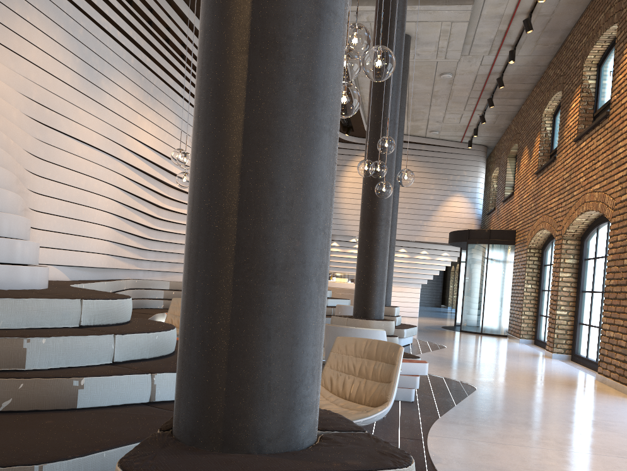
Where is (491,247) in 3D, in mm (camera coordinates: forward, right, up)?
(14655, 4667, -315)

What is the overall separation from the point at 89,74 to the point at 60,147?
1.06m

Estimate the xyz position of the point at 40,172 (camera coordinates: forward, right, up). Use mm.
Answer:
(5787, -2808, 645)

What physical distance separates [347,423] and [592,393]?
6.08 metres

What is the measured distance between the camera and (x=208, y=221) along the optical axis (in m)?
1.31

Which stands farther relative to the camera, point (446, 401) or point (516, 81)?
point (516, 81)

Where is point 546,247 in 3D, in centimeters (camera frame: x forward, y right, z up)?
(1256, 523, -27)

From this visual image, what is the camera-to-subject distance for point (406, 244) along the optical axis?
64.8ft

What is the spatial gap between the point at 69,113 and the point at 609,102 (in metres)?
7.96

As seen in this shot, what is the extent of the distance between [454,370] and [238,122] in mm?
7031

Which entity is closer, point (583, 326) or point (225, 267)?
point (225, 267)

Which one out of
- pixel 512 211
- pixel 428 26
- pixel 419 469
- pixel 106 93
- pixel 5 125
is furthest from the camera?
pixel 512 211

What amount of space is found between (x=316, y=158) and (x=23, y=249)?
3.32 metres

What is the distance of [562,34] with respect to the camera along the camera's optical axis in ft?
36.5

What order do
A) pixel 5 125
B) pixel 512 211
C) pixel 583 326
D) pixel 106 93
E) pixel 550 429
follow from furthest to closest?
pixel 512 211, pixel 583 326, pixel 106 93, pixel 5 125, pixel 550 429

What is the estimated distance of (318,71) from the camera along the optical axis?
1.35 m

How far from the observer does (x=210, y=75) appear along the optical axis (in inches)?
53.2

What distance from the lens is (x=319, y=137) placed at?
1.35m

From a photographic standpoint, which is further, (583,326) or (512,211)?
(512,211)

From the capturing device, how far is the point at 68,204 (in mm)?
6291

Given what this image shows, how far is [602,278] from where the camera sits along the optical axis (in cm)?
899

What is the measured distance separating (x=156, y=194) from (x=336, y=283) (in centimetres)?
1149

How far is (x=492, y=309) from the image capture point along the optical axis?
1445 centimetres
